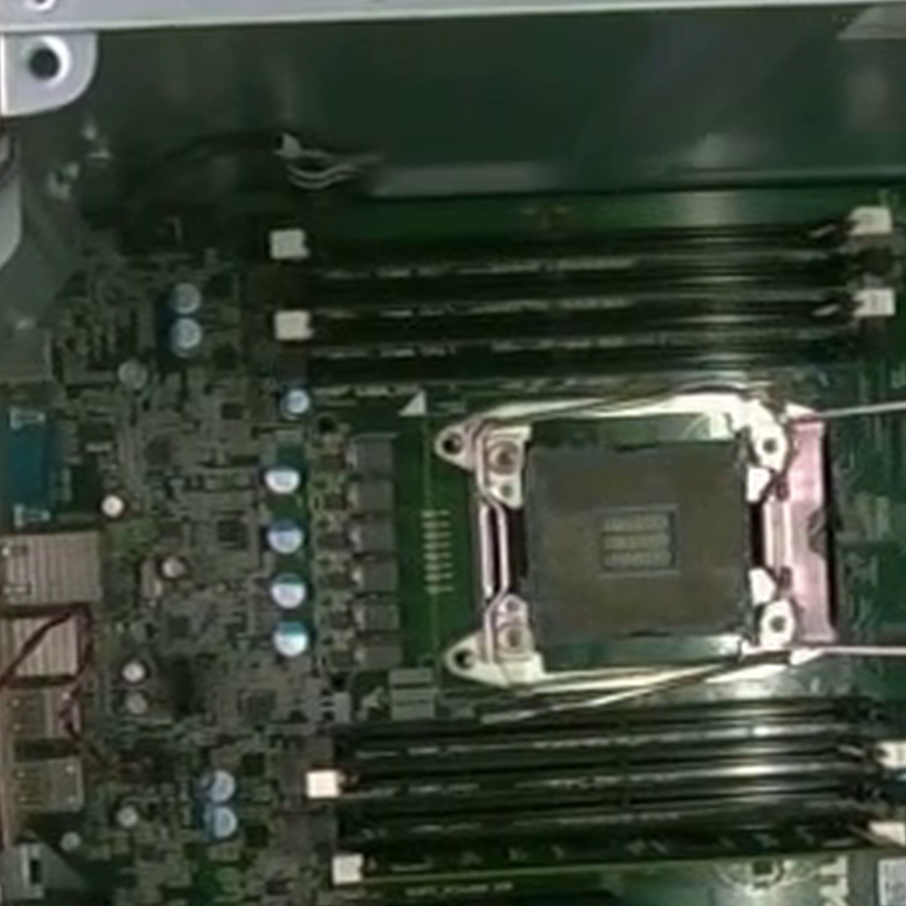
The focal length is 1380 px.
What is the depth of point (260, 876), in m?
0.36
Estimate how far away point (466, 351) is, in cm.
35.7
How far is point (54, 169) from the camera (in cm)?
26.2
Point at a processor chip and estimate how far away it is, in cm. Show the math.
Pixel: (641, 529)
Opposite edges: (528, 546), (748, 540)
Apparent span = √((748 − 528)² + (546 − 540)²) = 220 px
Physical span ≈ 5.8 cm
Depth = focal length × physical span ÷ apparent span = 1380 × 5.8 ÷ 220 = 36.4 cm
